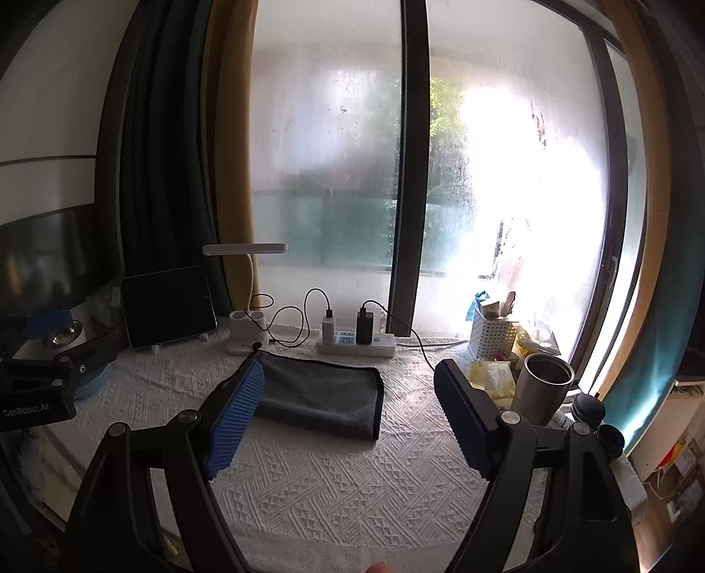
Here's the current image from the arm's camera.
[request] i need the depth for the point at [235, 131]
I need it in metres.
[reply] ~0.517 metres
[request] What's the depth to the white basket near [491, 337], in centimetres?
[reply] ~56.3 centimetres
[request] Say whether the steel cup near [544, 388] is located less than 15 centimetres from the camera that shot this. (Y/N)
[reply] N
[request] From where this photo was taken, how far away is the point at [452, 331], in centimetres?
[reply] ~83.0 centimetres
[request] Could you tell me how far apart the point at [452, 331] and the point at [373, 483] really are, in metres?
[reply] ~0.620 metres
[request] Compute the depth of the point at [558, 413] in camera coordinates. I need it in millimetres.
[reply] ~350 millimetres
